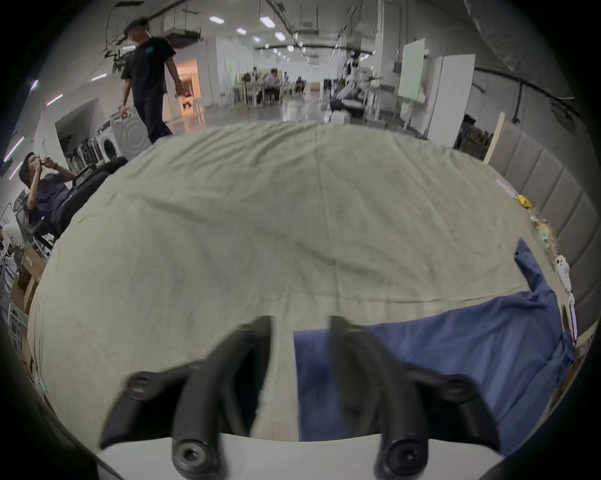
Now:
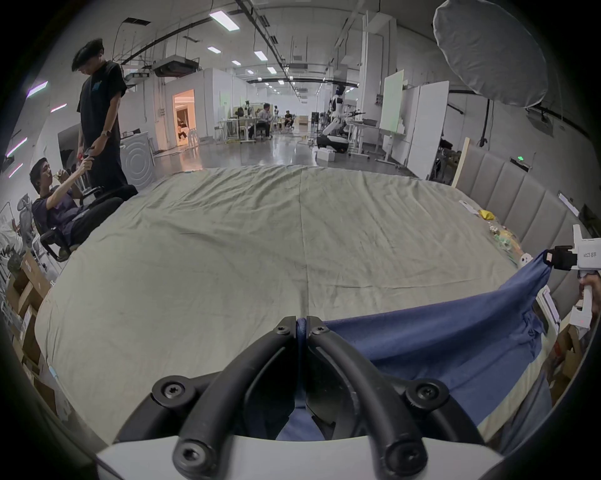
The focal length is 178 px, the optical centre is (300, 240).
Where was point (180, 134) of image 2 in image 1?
[185, 104]
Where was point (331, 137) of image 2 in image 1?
[346, 101]
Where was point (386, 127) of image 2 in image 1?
[405, 94]
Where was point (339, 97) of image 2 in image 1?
[354, 61]
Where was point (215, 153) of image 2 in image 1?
[221, 119]
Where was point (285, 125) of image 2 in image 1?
[296, 91]
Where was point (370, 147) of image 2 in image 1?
[387, 114]
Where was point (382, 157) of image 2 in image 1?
[400, 125]
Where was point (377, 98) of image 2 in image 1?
[395, 66]
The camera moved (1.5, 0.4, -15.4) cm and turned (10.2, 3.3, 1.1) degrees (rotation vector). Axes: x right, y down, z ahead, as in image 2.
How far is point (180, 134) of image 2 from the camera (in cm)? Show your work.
Match in image 1: (185, 104)
Lens distortion: too large to triangulate
Depth by eye ≈ 493.5 cm
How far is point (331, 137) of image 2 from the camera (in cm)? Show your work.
Match in image 1: (346, 101)
Lens distortion: too large to triangulate
Depth by eye ≈ 340.7 cm
